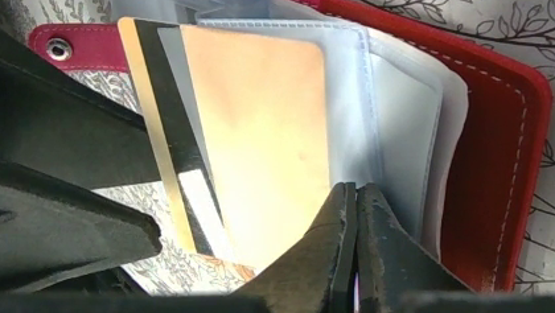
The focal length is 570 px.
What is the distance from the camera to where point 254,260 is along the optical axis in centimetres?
19.2

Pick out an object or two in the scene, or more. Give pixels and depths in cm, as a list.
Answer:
- dark-striped card (152, 98): 16.2 cm

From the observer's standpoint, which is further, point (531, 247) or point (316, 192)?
point (316, 192)

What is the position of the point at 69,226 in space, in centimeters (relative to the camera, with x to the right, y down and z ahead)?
(-5.2, 1.8, 15.6)

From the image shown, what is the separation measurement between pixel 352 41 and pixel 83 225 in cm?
8.4

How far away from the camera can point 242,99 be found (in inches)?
5.88

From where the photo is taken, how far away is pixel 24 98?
0.177m

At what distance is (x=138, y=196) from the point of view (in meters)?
0.319

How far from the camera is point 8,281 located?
0.550 feet

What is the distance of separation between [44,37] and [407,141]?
6.70 inches

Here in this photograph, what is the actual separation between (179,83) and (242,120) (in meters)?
0.019

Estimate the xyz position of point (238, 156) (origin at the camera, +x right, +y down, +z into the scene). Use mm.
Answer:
(-10, 0, 163)

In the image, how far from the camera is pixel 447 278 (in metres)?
0.084

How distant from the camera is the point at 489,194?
116mm

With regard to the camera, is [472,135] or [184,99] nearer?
[472,135]

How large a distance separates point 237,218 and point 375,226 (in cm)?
8.0

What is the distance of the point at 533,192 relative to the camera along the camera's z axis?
10.9cm

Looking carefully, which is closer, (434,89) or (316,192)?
(434,89)
